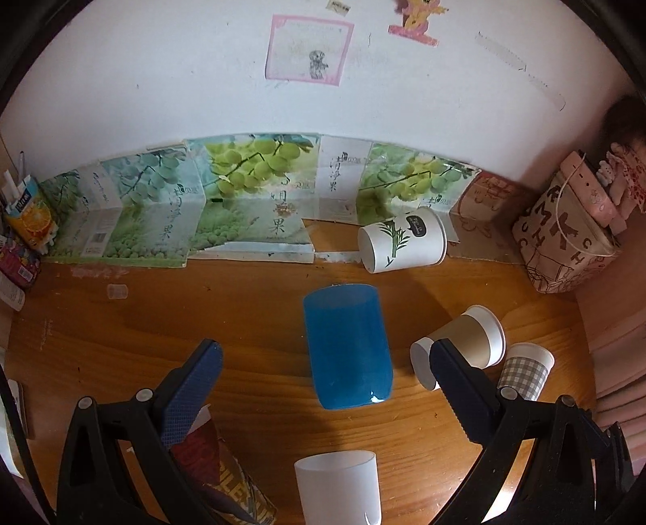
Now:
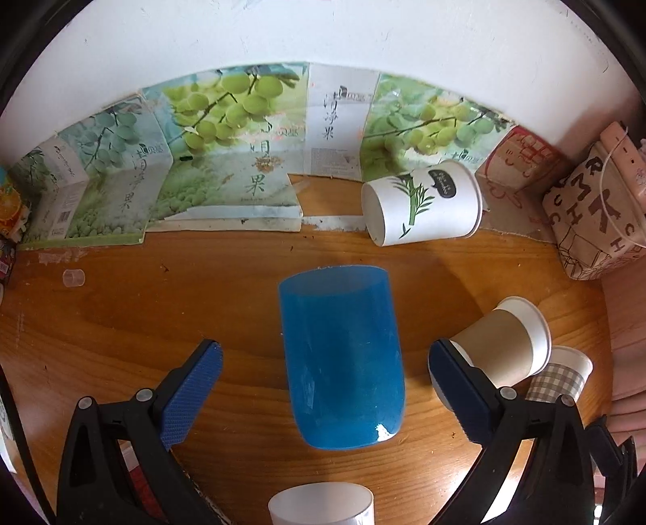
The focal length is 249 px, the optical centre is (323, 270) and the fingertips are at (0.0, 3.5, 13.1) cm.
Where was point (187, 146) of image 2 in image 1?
[219, 190]
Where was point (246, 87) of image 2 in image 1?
[273, 150]
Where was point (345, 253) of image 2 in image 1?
[346, 278]
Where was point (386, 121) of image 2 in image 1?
[376, 177]
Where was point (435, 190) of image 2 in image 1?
[411, 231]
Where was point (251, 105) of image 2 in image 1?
[274, 163]
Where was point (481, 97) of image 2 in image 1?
[449, 154]
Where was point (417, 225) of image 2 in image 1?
[397, 257]
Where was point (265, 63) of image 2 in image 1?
[288, 133]
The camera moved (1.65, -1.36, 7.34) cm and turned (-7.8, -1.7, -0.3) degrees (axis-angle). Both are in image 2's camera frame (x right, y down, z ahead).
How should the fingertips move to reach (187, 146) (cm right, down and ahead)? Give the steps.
In image 1: (219, 190)
Lens distortion: too large to triangulate
Estimated depth ≈ 21.5 cm
Right of the camera ≈ -14.7 cm
Down from the camera ≈ -13.4 cm
From the fingertips = (right, down, depth) − fingertips = (-14.7, -13.4, 21.5) − (0.0, 3.5, 13.1) = (-14.7, -16.9, 8.4) cm
Between the fingers? no
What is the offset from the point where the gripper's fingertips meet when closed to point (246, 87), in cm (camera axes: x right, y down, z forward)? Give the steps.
In image 1: (273, 150)
Lens distortion: too large to triangulate
Estimated depth ≈ 16.4 cm
Right of the camera ≈ -6.6 cm
Down from the camera ≈ -15.8 cm
From the fingertips = (right, down, depth) − fingertips = (-6.6, -15.8, 16.4) − (0.0, 3.5, 13.1) = (-6.6, -19.3, 3.3) cm
Between the fingers? no
